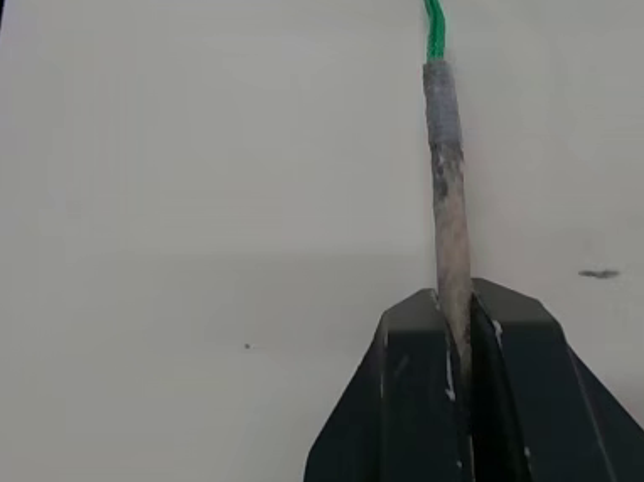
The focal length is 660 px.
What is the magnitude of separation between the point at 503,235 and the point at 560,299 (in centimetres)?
1.3

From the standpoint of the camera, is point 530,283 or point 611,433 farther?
point 530,283

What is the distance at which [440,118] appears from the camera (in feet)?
0.36

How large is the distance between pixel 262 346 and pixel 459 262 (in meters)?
0.03

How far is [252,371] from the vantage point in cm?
10.3

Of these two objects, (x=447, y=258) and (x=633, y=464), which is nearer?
(x=633, y=464)

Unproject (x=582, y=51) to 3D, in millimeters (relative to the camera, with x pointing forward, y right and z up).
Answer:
(113, 46, 33)

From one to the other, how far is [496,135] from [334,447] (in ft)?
0.20

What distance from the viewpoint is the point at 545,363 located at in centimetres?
6.9

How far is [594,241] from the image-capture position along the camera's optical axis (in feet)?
0.34

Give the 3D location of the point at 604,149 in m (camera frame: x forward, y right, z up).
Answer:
(0.107, 0.047, 0.015)

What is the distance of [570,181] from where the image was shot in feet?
0.35

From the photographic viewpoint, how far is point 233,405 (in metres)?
0.10

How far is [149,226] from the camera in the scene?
4.41 inches

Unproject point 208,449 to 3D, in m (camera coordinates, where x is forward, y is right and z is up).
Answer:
(0.099, -0.017, -0.031)

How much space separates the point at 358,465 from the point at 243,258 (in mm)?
51

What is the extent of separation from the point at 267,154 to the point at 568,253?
5.3 centimetres

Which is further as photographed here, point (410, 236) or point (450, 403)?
point (410, 236)

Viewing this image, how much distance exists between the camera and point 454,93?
11.1 centimetres

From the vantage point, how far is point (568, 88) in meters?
0.11
